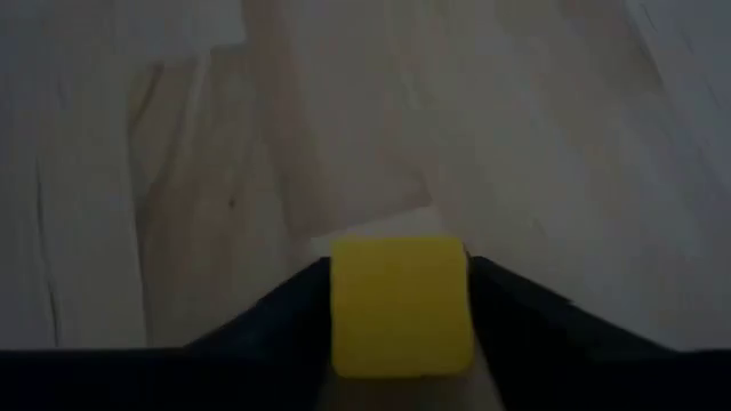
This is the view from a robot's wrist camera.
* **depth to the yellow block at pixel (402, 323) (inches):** 3
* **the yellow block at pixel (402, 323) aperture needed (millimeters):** 29
